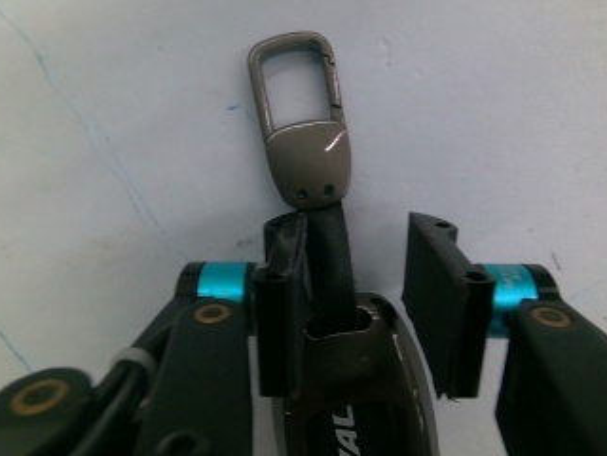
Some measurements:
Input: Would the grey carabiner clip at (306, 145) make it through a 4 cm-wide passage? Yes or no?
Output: Yes.
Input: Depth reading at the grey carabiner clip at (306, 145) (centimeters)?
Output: 10.0 cm.
